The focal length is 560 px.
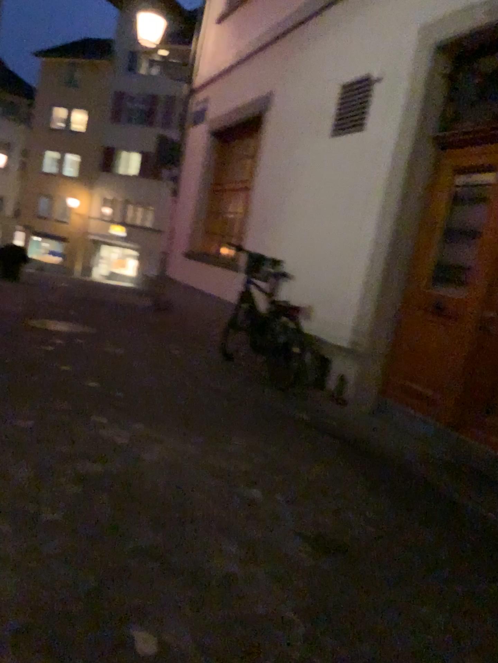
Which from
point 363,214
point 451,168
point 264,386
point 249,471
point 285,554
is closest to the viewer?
point 285,554

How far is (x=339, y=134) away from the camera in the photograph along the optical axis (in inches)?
188

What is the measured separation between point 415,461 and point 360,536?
1206mm

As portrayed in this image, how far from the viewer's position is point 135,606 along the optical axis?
1.80 meters

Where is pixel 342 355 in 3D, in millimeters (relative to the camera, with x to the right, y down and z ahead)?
(758, 246, 4465)

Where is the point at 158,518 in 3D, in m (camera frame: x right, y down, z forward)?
(-0.38, 0.83, 2.37)

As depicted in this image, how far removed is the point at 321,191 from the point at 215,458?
279 cm

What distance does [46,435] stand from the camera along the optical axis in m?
3.00

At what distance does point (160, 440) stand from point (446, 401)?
80.1 inches

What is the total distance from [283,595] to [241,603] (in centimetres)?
17

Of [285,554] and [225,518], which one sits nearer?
[285,554]

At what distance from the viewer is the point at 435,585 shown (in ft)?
7.28

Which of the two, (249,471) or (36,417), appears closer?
(249,471)

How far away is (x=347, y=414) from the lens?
170 inches

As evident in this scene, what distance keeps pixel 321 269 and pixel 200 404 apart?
63.7 inches

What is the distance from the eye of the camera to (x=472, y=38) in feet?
12.7

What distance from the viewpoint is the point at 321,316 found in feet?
15.4

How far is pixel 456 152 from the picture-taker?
160 inches

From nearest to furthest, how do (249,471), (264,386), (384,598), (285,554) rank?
1. (384,598)
2. (285,554)
3. (249,471)
4. (264,386)

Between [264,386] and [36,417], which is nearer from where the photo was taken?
[36,417]

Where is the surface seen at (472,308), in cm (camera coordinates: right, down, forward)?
(152, -11, 378)

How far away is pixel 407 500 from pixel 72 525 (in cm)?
176

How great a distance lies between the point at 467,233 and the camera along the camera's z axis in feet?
13.0
